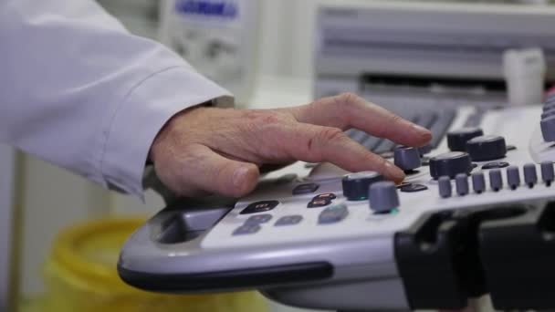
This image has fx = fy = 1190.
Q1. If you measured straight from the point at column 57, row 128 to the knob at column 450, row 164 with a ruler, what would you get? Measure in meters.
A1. ~0.307 meters.

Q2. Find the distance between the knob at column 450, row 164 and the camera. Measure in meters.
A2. ~0.715 meters.

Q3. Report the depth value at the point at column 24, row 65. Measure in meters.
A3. ~0.870 meters.

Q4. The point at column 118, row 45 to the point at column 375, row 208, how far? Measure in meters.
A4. ~0.301 meters.

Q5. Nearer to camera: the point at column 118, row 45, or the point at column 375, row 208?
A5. The point at column 375, row 208.

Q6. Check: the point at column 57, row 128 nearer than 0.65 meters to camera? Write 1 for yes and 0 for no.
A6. 0

